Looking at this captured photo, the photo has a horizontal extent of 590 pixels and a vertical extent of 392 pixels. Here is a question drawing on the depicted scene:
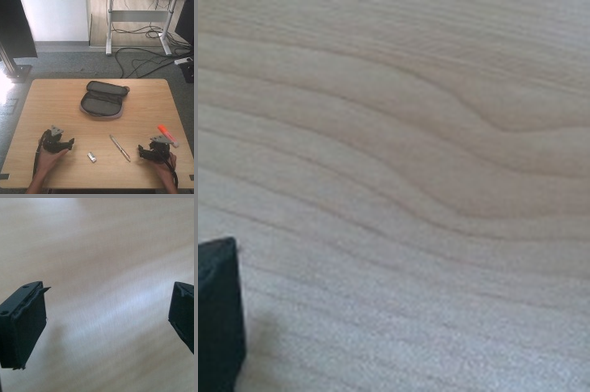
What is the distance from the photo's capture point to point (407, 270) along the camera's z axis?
0.359 ft

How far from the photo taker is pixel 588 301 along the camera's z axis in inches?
4.12

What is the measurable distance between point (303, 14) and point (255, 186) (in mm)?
55

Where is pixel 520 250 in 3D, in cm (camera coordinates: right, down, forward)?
(2.6, 1.1, 11.1)

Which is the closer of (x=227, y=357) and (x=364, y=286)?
(x=227, y=357)

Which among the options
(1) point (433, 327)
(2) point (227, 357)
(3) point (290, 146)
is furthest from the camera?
(3) point (290, 146)

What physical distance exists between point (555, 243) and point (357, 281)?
41 mm

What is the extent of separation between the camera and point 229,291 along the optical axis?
0.274ft

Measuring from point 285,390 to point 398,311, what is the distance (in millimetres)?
25

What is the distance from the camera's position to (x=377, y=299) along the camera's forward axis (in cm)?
10.6

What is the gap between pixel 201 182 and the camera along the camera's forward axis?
0.402 feet

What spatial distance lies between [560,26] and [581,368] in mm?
90

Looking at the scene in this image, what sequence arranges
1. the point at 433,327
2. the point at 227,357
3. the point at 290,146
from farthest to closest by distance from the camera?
1. the point at 290,146
2. the point at 433,327
3. the point at 227,357

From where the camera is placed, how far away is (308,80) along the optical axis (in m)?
0.138

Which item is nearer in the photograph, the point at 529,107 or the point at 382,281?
the point at 382,281

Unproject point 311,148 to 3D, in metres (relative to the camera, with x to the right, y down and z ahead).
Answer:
(-0.019, -0.010, 0.127)

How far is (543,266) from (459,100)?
0.046 metres

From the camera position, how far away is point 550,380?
0.097 meters

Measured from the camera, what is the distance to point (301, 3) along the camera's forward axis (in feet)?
0.503

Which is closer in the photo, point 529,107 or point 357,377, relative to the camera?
point 357,377

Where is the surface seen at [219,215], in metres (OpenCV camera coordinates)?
(-0.037, 0.004, 0.118)

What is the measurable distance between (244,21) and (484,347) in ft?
0.345

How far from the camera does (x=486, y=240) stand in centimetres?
11.2
